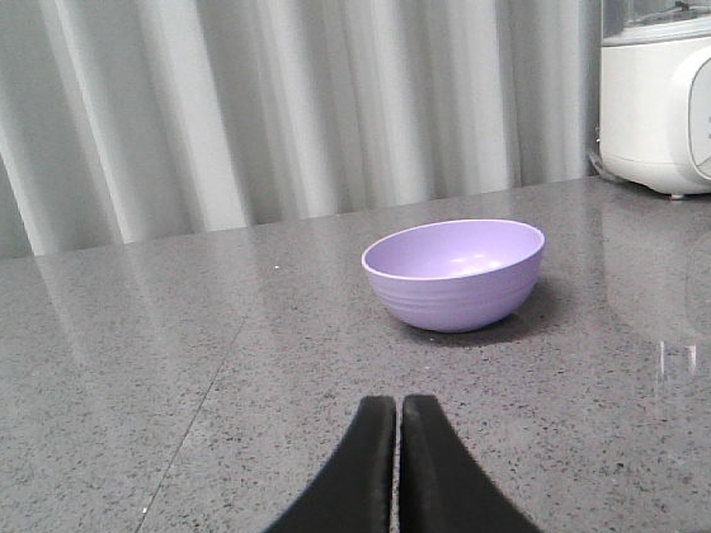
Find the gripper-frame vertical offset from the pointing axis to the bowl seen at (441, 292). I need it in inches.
3.2 inches down
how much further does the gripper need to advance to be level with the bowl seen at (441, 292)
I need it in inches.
Roughly 11.1 inches
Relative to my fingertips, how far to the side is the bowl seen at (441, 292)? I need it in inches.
1.2 inches to the right
